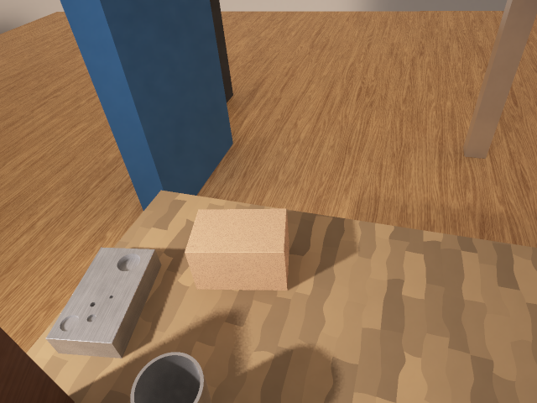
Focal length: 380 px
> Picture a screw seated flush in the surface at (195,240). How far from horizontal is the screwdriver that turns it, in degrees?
90
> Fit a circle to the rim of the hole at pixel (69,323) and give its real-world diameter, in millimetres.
22
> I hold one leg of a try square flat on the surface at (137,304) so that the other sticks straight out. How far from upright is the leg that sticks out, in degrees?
90
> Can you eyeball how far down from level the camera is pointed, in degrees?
40
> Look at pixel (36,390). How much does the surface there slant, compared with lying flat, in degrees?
90
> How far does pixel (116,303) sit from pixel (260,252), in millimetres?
191
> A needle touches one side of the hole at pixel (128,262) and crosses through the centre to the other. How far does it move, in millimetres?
31
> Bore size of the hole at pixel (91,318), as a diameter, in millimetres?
10
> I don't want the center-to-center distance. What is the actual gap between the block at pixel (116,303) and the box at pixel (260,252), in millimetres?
63
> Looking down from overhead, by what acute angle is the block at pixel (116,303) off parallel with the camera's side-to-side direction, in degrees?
83
